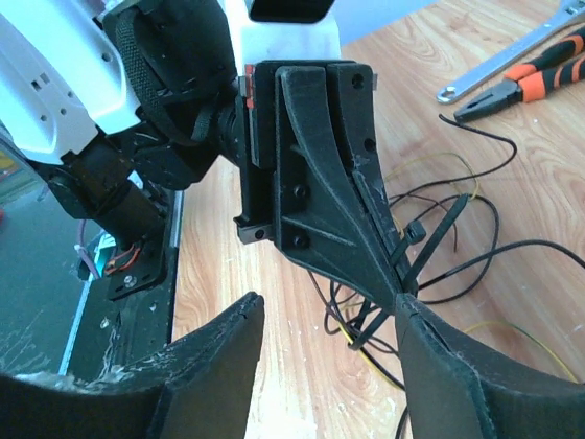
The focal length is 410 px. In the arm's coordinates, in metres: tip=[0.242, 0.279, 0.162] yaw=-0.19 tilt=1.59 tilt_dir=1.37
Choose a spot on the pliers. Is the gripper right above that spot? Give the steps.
Pliers: at (530, 81)
Going straight down, the gripper lands at: (402, 431)
Gap right in the image ~ 0.172 m
Gap up in the image ~ 0.304 m
Image right, in the arm's axes = (cos(yaw), sin(yaw)) = (cos(-0.19), sin(-0.19)) = (0.982, -0.189)
Image up, in the arm's axes = (-sin(yaw), cos(yaw)) = (0.189, 0.982)
Move = gap right * image right + gap up * image up = 0.172 * (0.982, -0.189) + 0.304 * (0.189, 0.982) = (0.226, 0.266) m
New position = tip + move = (0.242, 0.279) + (0.226, 0.266) = (0.468, 0.545) m
Length of the move = sqrt(0.226**2 + 0.266**2) = 0.349 m
Lined up (within 0.02 m)? 0.349 >= 0.02, so no
